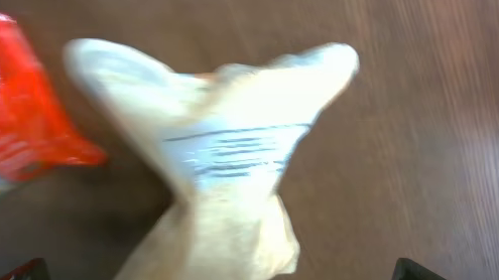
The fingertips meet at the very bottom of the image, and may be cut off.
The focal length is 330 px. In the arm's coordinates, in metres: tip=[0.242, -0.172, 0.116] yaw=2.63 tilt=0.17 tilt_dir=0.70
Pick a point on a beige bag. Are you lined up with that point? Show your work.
Beige bag: at (217, 127)
Going straight down, the gripper lands at: (232, 162)
Error right in the image ≈ -0.007 m
Error up in the image ≈ 0.013 m
Image right, in the arm's axes = (cos(yaw), sin(yaw)) = (cos(2.63), sin(2.63)) = (-0.872, 0.490)
Image up, in the arm's axes = (-sin(yaw), cos(yaw)) = (-0.490, -0.872)
Move = error right * image right + error up * image up = -0.007 * (-0.872, 0.490) + 0.013 * (-0.490, -0.872) = (0.000, -0.015) m
New position = tip + move = (0.242, -0.172) + (0.000, -0.015) = (0.242, -0.187) m
Length of the move = sqrt(0.000^2 + (-0.015)^2) = 0.015 m
Lined up (within 0.02 m)? 0.015 < 0.02, so yes
